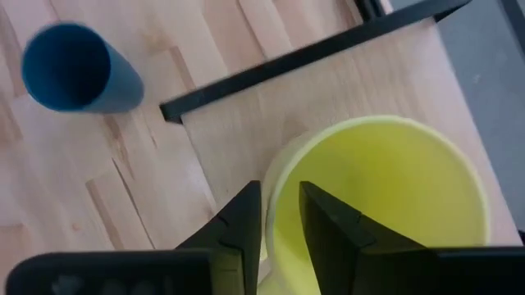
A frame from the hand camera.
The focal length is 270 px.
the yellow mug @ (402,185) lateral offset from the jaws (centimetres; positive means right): 7
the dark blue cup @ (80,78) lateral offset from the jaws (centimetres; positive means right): -21
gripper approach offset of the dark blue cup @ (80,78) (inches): 8
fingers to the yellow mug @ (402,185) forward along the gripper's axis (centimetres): 3
